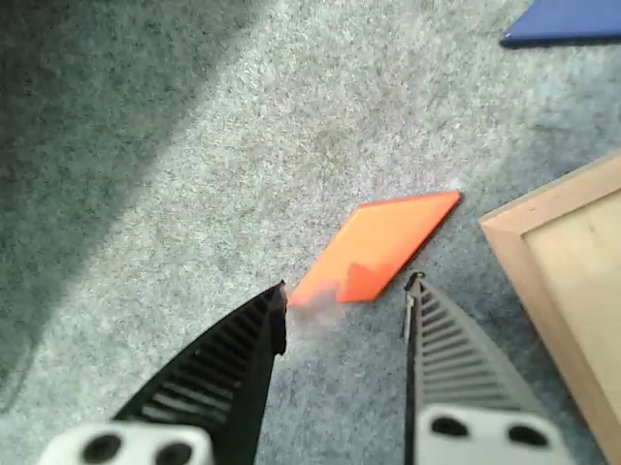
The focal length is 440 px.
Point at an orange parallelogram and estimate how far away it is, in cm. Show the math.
Pixel: (382, 232)
Edges: (345, 222), (399, 268)
Apparent size = √((399 − 345)² + (268 − 222)²) = 71 px
Real size ≈ 2.5 cm
Distance from the camera = focal length × real size / apparent size = 440 × 2.5 / 71 = 15.5 cm
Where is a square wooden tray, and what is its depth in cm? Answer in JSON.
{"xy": [553, 237], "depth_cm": 14.7}
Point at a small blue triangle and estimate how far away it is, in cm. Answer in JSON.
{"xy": [550, 21], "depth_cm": 12.7}
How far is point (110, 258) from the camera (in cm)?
18.8
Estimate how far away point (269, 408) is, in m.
0.189
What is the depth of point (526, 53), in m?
0.139
